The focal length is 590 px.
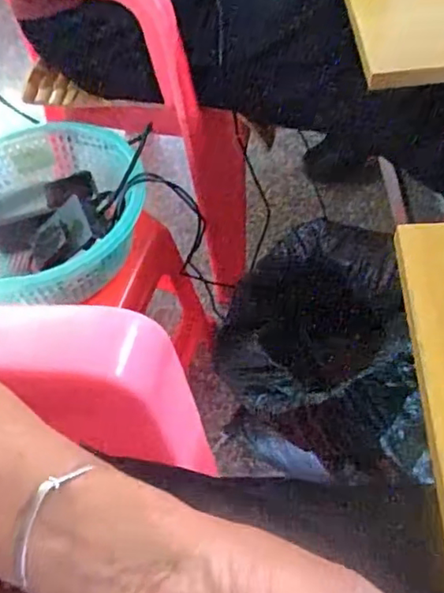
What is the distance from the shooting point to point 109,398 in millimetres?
322

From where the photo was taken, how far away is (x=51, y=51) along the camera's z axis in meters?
0.758

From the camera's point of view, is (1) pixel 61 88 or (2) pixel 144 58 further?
(1) pixel 61 88

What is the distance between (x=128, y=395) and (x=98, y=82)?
58.0cm

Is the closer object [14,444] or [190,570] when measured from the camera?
[190,570]

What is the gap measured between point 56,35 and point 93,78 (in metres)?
0.072

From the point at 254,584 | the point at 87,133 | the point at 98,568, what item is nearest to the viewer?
the point at 254,584

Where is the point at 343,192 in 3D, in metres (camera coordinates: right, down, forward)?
(0.222, -0.190, 1.083)

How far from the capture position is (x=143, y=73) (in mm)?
737

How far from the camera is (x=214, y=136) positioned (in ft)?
2.547

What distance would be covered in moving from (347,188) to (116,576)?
0.962 meters

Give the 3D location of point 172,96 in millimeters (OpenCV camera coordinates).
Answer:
(-63, -249, 737)

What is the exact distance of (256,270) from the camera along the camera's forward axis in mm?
768

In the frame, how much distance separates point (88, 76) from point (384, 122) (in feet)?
1.345

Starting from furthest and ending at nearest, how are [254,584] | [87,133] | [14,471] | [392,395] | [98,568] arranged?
1. [87,133]
2. [392,395]
3. [14,471]
4. [98,568]
5. [254,584]

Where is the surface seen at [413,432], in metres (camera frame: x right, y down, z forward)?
(0.198, 0.141, 0.612)

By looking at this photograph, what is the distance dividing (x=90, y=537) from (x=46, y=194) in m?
0.538

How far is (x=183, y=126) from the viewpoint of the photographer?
0.776 metres

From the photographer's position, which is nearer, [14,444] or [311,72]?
[14,444]

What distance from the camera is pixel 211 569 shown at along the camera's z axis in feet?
0.630

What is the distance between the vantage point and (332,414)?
0.598 meters

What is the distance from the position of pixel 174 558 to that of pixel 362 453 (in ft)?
1.429

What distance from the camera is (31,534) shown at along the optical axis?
0.225 m
